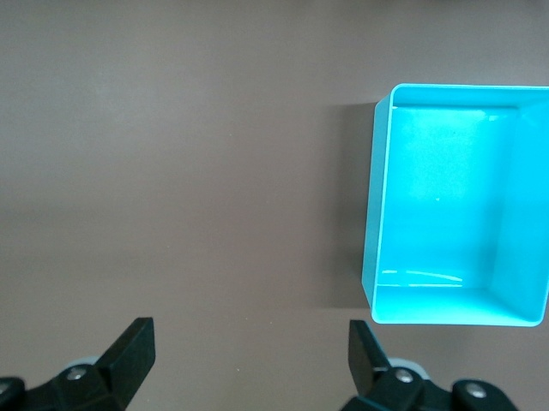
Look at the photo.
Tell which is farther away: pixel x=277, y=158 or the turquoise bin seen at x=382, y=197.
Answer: pixel x=277, y=158
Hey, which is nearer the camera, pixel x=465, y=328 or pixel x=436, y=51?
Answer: pixel x=436, y=51
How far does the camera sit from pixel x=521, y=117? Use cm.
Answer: 49.7
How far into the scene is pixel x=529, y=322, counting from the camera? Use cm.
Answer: 46.1
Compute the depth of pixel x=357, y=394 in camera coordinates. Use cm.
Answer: 59.8
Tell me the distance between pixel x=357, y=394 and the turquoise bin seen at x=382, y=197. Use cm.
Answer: 38.8
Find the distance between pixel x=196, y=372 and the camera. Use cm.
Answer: 59.7
